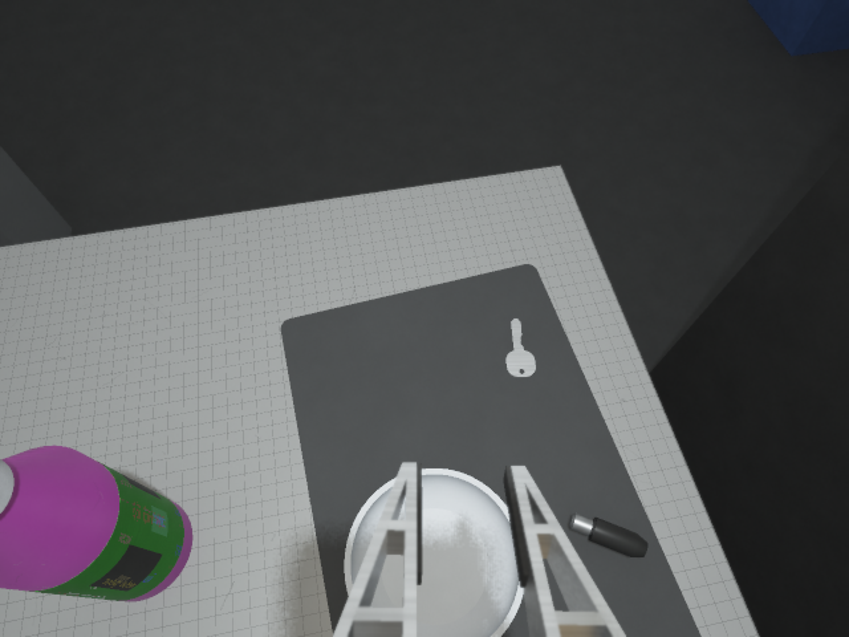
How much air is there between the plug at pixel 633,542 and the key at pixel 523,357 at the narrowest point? 9.8 cm
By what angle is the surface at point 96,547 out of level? 90 degrees
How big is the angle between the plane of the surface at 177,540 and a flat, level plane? 90 degrees
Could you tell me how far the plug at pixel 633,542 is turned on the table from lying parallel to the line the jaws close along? 21 degrees
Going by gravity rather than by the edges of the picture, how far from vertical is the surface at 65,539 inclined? 28 degrees
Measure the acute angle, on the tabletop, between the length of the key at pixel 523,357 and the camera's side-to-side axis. 89 degrees
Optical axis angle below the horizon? 61 degrees
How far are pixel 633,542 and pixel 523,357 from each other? 14.1 cm
